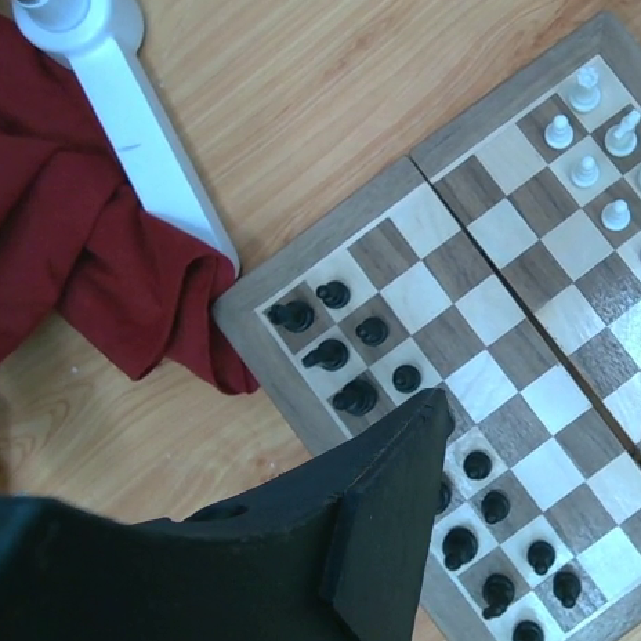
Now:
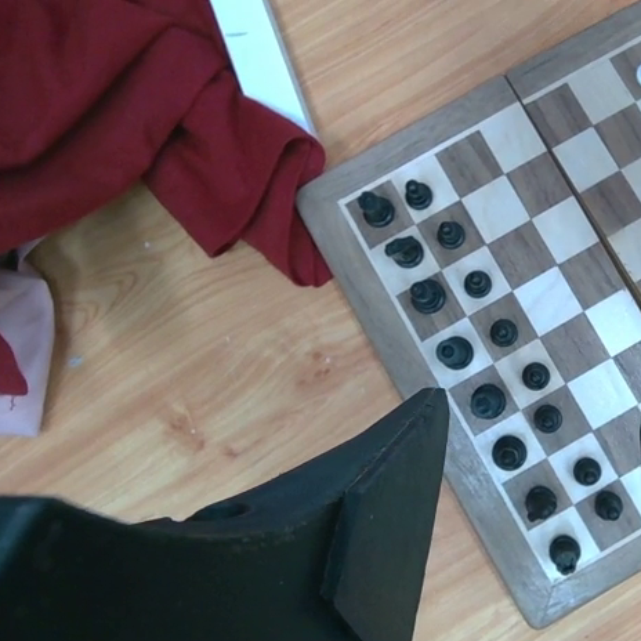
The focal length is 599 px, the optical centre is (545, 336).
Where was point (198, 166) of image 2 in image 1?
[110, 289]
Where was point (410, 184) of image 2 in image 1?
[321, 288]
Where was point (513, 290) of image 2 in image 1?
[444, 380]
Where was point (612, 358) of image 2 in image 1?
[554, 436]
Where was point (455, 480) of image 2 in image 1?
hidden
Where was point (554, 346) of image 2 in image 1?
[493, 431]
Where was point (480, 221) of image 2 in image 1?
[401, 312]
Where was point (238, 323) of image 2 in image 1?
[177, 439]
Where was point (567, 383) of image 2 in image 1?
[510, 468]
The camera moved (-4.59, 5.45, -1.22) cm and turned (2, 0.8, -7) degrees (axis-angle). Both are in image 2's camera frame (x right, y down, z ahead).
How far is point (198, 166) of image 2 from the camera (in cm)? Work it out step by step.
Same point in image 1: (110, 289)
Lens distortion: too large to triangulate
Estimated depth ≈ 35.1 cm
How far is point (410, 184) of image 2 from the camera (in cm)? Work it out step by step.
Same point in image 1: (321, 288)
Lens distortion: small
Without the rotation = (321, 288) rotated by (-2, -0.8, 7) degrees = (318, 281)
Disparity in y = 281 − 184 = 97 px
Pixels from centre = 281 − 336 = -55 px
Depth = (focal length × move down − pixels from centre × move ahead) ÷ disparity = (599 × 5.45 − (-55) × (-1.22)) ÷ 97 = (3264.55 − 67.1) ÷ 97 = 3197.45 ÷ 97 = 33.0 cm
